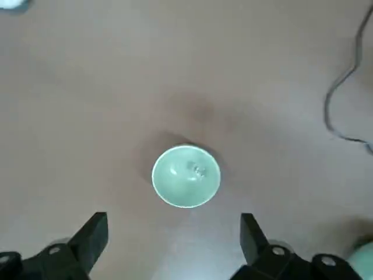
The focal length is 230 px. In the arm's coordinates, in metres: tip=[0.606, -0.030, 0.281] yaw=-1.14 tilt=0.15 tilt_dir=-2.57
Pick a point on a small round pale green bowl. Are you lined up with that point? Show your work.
Small round pale green bowl: at (186, 176)
Where the gripper would land: (182, 128)
Gap right in the image ≈ 0.008 m
Gap up in the image ≈ -0.093 m
Image right, in the arm's axes = (cos(yaw), sin(yaw)) = (cos(-1.14), sin(-1.14)) = (0.418, -0.909)
Image up, in the arm's axes = (-sin(yaw), cos(yaw)) = (0.909, 0.418)
Move = gap right × image right + gap up × image up = 0.008 × (0.418, -0.909) + (-0.093) × (0.909, 0.418) = (-0.081, -0.046) m
New position = tip + move = (0.606, -0.030) + (-0.081, -0.046) = (0.525, -0.076) m
Length of the move = √((-0.081)² + (-0.046)²) = 0.093 m
Lined up (within 0.02 m)? 0.093 ≥ 0.02, so no
